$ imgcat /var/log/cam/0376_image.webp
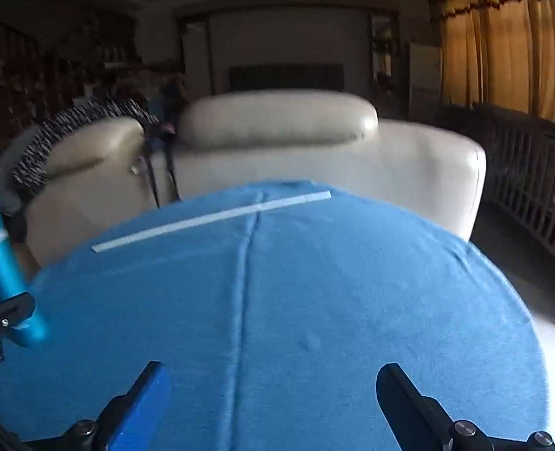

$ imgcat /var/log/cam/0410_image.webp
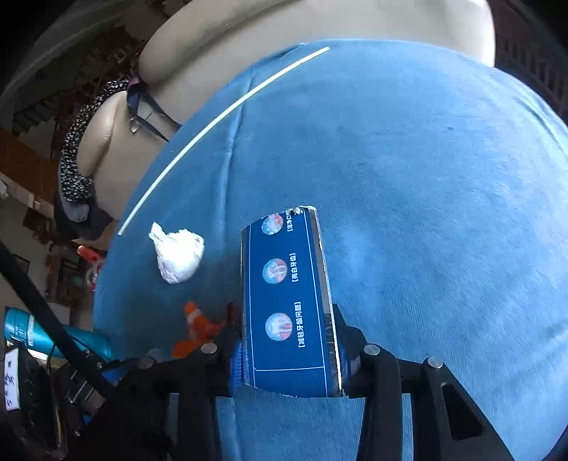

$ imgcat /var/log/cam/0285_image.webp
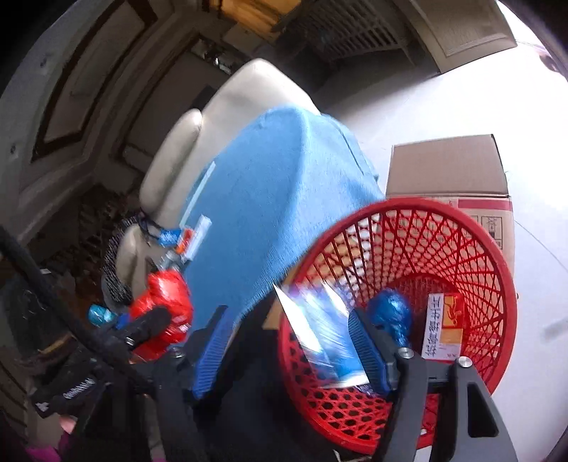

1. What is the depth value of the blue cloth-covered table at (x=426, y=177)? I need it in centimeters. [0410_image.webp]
Around 12.6 centimetres
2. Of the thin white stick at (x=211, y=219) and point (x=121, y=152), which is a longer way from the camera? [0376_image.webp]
Point (x=121, y=152)
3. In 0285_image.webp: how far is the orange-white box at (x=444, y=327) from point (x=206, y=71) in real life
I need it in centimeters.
Around 508.6 centimetres
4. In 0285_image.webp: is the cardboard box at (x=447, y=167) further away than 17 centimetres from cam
Yes
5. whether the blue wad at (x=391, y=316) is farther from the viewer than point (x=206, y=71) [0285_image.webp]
No
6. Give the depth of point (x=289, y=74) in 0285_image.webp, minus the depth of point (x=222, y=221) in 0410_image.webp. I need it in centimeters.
169.9 centimetres
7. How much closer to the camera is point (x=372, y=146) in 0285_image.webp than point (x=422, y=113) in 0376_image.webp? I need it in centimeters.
283.7 centimetres
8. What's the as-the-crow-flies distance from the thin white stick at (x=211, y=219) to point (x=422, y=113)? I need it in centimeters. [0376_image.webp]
Around 426.5 centimetres
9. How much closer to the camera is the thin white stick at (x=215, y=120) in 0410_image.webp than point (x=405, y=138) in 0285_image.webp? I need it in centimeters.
57.6 centimetres
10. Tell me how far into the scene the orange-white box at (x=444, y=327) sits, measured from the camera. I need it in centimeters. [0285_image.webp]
Around 17.8 centimetres
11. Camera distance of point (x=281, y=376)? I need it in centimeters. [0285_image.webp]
Around 25.8 centimetres
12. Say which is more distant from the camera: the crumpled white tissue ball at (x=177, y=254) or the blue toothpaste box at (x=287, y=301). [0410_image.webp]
The crumpled white tissue ball
